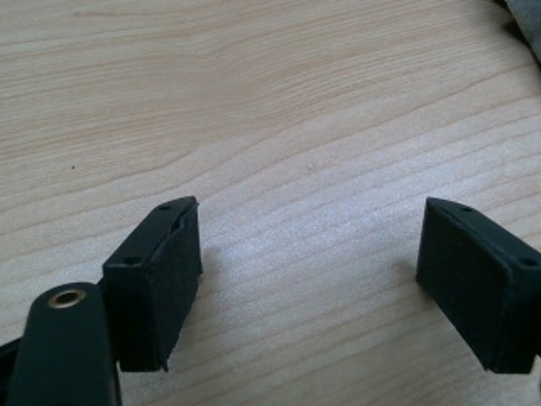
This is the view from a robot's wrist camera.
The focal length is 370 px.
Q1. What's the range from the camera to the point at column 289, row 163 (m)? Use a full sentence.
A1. The point at column 289, row 163 appears at a camera distance of 0.125 meters.

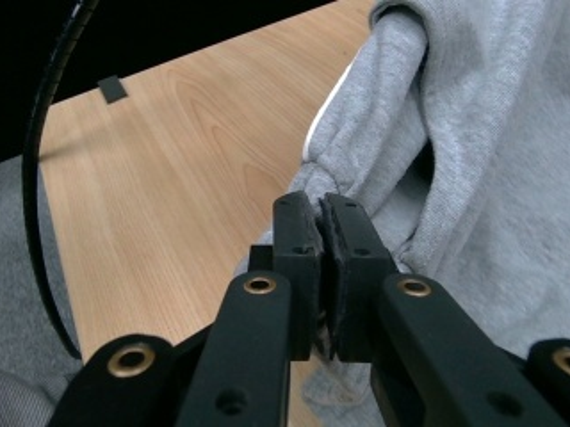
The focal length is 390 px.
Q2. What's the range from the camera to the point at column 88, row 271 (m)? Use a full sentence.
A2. The point at column 88, row 271 appears at a camera distance of 0.240 meters.

